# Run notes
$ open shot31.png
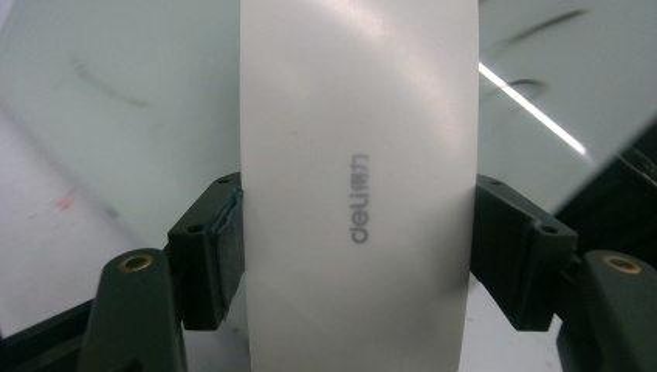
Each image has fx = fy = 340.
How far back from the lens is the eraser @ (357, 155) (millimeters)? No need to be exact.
~89 mm

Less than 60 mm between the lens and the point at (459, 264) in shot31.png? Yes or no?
No

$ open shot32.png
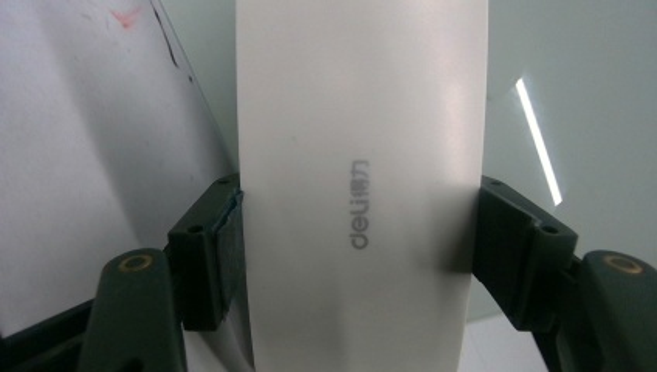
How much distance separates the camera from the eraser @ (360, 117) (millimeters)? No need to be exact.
~87 mm

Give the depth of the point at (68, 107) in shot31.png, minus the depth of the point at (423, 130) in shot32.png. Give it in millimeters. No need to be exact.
57 mm

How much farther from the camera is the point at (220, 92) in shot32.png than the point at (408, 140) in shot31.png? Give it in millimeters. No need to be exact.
34 mm

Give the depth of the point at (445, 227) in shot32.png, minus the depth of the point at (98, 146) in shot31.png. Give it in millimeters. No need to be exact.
-52 mm

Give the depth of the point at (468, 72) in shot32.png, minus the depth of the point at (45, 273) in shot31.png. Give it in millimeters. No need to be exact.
-28 mm

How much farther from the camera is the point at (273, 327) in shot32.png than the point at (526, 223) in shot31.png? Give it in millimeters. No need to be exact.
23 mm

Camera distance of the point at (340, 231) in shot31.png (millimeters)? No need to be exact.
~91 mm

